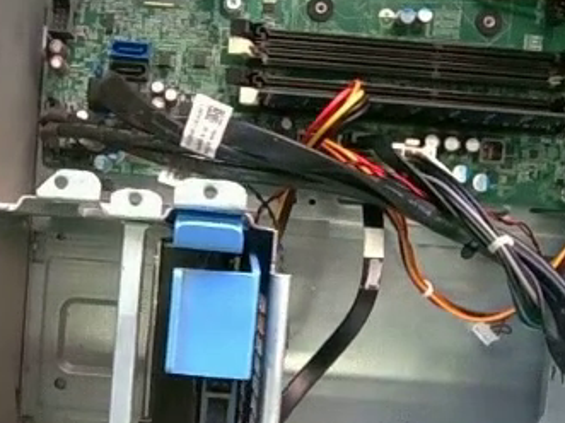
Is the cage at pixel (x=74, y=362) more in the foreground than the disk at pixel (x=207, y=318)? no
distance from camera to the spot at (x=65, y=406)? 0.304 m
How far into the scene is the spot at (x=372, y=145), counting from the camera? 0.276 m
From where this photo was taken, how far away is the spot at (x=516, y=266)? 0.245 m
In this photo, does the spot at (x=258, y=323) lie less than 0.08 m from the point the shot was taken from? no
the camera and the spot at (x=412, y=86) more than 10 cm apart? yes
